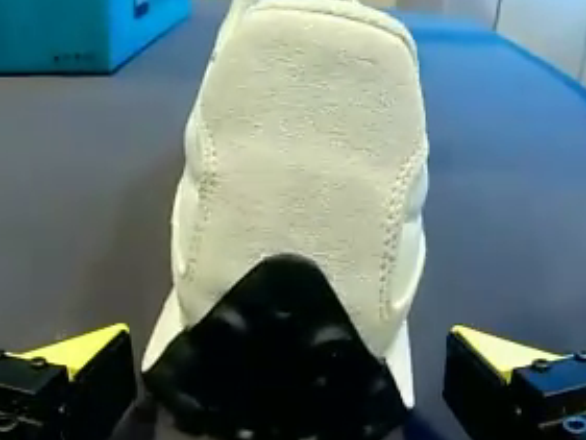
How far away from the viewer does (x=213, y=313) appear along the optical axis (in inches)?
3.44

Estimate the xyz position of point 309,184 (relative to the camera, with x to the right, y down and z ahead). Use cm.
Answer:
(0.3, -0.7, 8.2)

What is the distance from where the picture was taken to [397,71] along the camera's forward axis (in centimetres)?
7.8

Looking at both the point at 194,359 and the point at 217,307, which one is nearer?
the point at 217,307

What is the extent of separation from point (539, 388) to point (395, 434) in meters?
0.08

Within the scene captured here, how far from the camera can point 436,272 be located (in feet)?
0.66

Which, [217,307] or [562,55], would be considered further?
[562,55]

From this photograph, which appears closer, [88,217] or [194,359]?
[194,359]

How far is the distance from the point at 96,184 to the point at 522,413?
241 mm

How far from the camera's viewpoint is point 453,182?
276mm

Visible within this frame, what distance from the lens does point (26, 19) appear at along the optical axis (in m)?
0.37

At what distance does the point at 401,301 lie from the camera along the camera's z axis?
10.2 cm

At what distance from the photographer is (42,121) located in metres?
0.31

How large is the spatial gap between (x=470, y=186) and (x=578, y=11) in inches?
87.97

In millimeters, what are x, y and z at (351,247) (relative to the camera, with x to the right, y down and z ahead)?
(11, 5, 86)

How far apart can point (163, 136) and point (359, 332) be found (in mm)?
247

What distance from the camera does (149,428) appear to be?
128 millimetres

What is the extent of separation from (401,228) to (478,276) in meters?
0.13

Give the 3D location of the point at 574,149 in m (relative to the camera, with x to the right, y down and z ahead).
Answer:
(0.261, -0.058, 0.345)

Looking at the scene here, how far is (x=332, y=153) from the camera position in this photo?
0.08 metres

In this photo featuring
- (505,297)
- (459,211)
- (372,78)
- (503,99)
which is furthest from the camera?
(503,99)

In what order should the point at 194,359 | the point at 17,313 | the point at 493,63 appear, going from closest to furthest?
1. the point at 194,359
2. the point at 17,313
3. the point at 493,63

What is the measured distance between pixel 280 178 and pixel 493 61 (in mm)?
643
